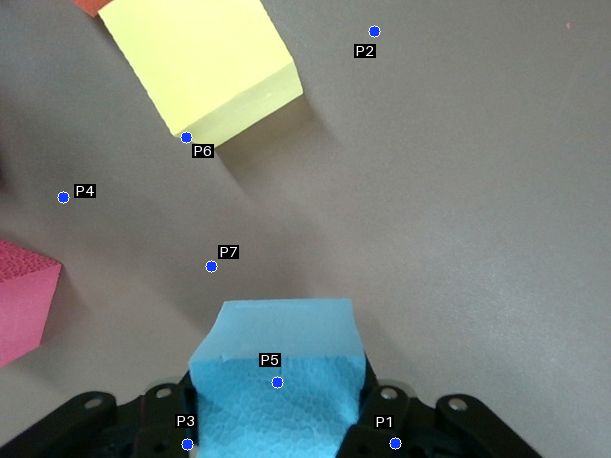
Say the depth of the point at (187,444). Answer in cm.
8.6
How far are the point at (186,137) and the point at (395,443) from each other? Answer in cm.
14.9
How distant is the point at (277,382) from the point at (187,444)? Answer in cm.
3.6
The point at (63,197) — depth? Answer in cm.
22.8
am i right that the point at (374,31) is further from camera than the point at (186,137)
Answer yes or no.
Yes
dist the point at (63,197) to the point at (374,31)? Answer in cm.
21.0
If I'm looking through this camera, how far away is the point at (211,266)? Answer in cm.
22.8
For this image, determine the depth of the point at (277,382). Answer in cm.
11.6
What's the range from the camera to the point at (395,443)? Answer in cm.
8.7
